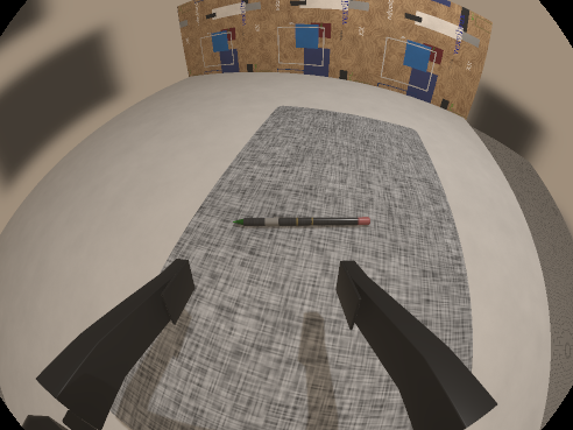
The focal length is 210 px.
Comparing the surface at (454, 192) and the pen seen at (304, 221), the more distant object is the surface at (454, 192).
From the pen seen at (304, 221) to the surface at (353, 233) it is 0.05 m.
The distance between the lens and the surface at (333, 353) is 0.12 m.
The actual distance between the surface at (234, 263) and the surface at (383, 162) is close to 0.23 m.
